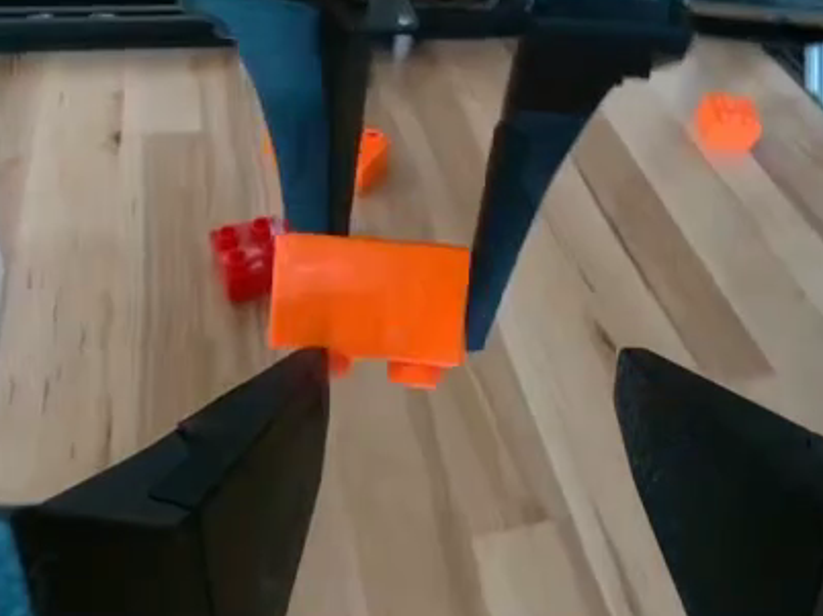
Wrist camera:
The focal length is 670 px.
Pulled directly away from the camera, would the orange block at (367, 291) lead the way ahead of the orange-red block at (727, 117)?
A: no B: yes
A
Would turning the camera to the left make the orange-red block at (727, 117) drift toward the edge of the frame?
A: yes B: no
A
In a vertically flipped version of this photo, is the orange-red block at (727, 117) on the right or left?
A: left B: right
B
